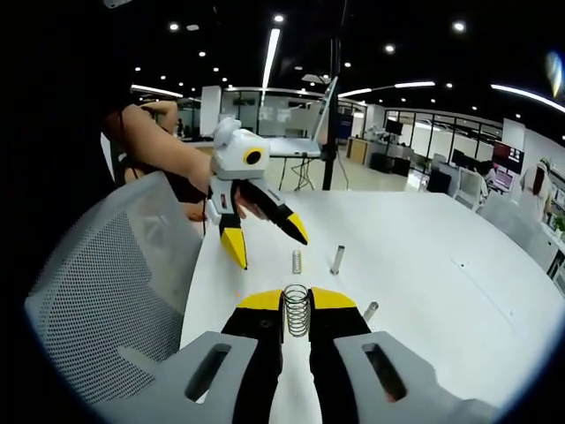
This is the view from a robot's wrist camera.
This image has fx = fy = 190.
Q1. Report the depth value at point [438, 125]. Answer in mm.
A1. 3898mm

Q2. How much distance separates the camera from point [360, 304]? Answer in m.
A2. 0.247m

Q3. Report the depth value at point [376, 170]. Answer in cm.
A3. 473.4cm

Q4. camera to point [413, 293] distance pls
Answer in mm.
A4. 255mm

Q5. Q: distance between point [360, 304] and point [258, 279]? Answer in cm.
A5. 16.9cm

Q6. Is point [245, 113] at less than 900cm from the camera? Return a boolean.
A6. true

